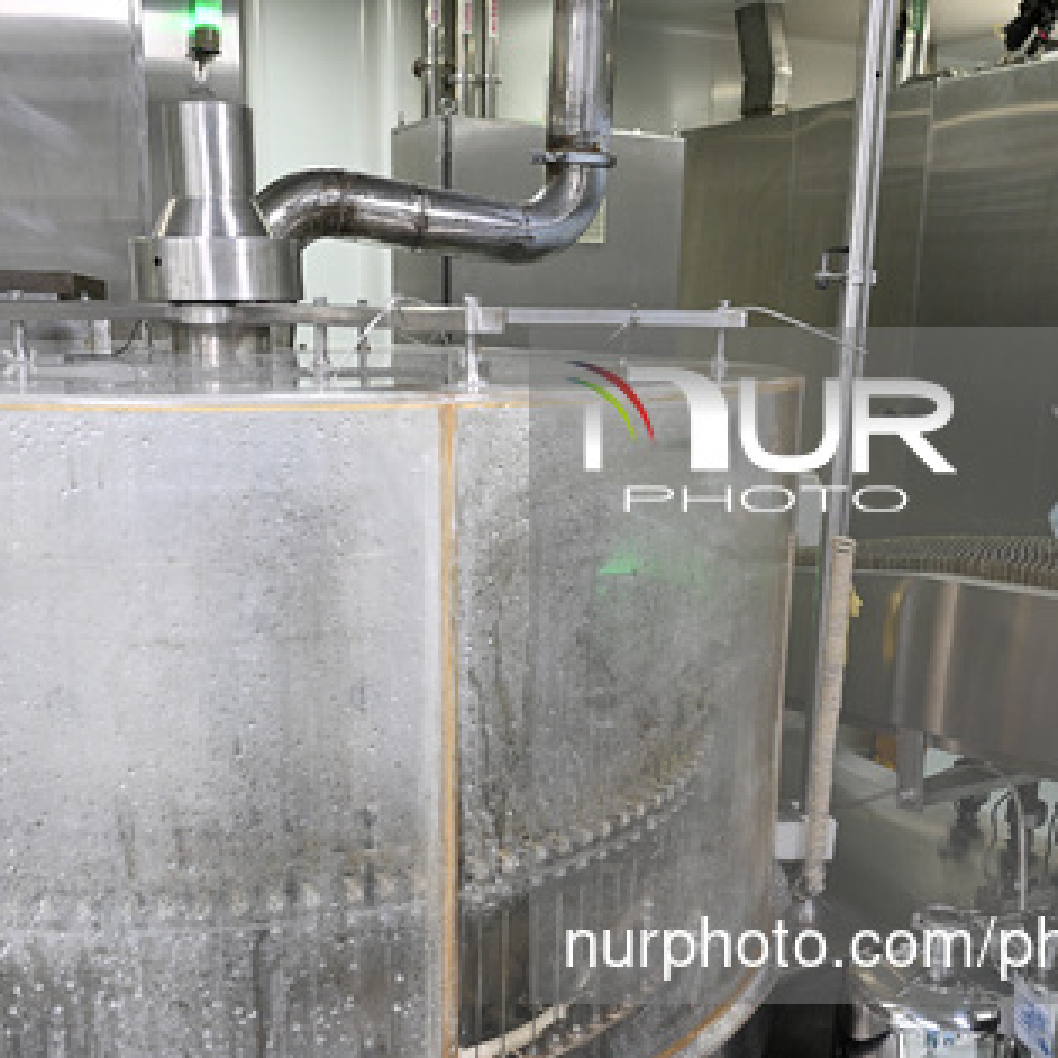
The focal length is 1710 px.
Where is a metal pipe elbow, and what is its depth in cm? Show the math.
Pixel: (436, 213)
Edges: (261, 210), (594, 213)
Apparent size = sqrt((594 - 261)^2 + (213 - 210)^2) = 333 px
Physical size ≈ 46.0 cm
Distance from the camera = focal length * physical size / apparent size = 1710 * 46.0 / 333 = 236.2 cm
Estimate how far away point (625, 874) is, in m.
1.954
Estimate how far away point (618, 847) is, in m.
1.940
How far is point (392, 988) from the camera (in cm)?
180.3
